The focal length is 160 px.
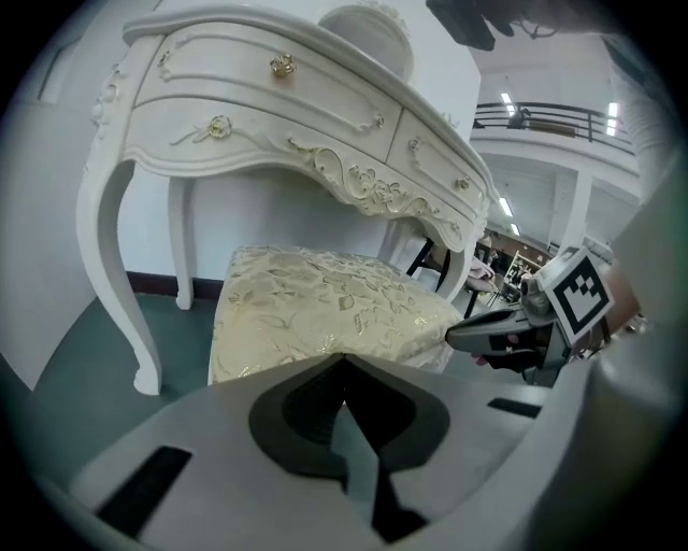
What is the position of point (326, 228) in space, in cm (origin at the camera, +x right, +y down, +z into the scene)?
(-7.7, -22.0, 72.4)

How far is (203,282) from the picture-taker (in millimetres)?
598

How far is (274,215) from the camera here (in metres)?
0.61

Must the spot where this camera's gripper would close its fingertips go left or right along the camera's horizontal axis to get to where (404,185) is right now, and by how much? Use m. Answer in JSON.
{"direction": "right", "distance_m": 0.109}

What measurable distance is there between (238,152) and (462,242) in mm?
544

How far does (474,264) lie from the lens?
58.6cm

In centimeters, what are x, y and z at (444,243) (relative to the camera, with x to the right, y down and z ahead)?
(26.9, -8.7, 38.6)

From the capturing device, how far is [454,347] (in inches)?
6.80

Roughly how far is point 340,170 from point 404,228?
62.9 centimetres

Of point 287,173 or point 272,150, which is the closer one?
point 272,150

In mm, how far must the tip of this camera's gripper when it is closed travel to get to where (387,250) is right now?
816

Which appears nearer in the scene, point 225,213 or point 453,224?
point 453,224

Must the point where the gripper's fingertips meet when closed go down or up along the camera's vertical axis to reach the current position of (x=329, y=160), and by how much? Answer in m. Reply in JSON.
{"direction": "up", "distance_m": 0.221}

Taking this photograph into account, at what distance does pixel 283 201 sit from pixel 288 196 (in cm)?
3.0

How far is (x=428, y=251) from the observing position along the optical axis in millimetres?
752

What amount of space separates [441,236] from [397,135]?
25.7 cm

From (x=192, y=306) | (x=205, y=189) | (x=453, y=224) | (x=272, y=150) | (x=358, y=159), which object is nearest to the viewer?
(x=272, y=150)

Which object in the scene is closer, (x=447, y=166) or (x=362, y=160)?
(x=362, y=160)

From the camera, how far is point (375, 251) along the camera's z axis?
90.7 cm

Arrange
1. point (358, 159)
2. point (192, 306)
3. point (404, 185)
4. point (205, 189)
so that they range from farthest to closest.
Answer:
point (192, 306) → point (205, 189) → point (404, 185) → point (358, 159)

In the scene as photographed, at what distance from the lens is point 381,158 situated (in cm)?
23.9

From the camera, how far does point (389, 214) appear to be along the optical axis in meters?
0.29

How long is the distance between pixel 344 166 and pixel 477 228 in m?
0.51

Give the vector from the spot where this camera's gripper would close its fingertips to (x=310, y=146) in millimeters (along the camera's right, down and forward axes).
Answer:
(-53, -230, 74)

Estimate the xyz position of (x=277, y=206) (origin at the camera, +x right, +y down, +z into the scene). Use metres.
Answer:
(-0.259, -0.282, 0.593)

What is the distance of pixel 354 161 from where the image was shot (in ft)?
0.73

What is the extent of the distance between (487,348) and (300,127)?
13.96 inches
